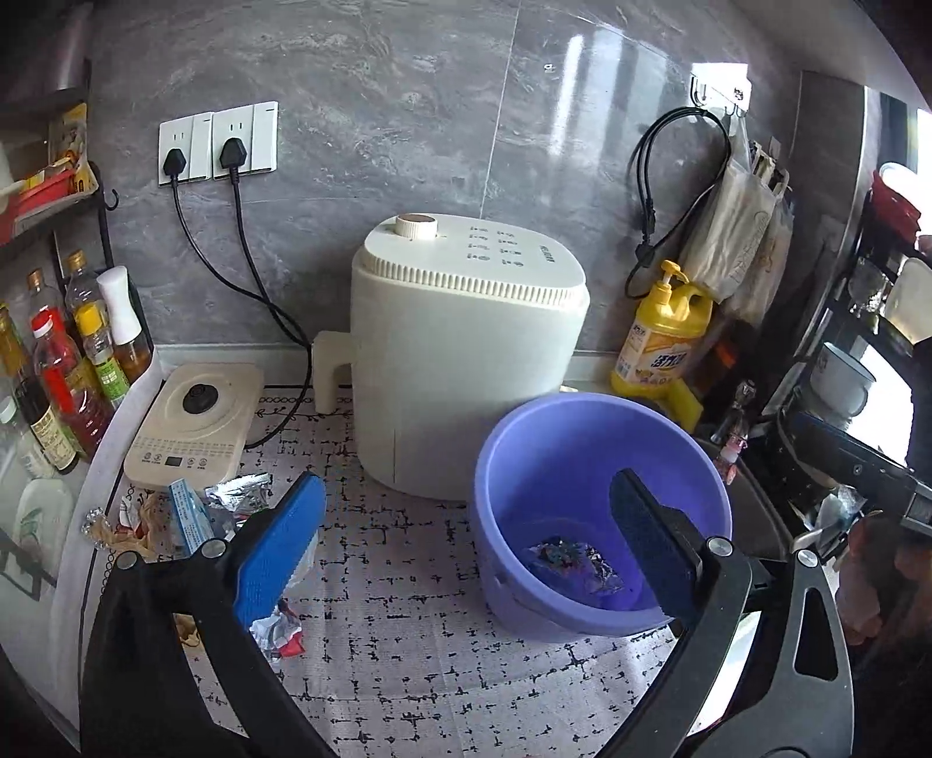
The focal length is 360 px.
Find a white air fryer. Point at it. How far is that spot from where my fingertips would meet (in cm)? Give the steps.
Where the fingertips would meet: pixel (464, 467), depth ≈ 13.1 cm
White air fryer: pixel (467, 314), depth ≈ 23.8 cm
Forward = object depth - fingertip depth = 23.8 - 13.1 = 10.7 cm
Right of the fingertips ≈ 0.2 cm
Down from the fingertips ≈ -7.4 cm
Total distance = √(forward² + right² + down²) = √(10.7² + 0.2² + (-7.4)²) = 13.0 cm
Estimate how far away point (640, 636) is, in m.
0.258
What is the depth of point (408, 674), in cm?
22.1
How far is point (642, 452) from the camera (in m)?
0.285
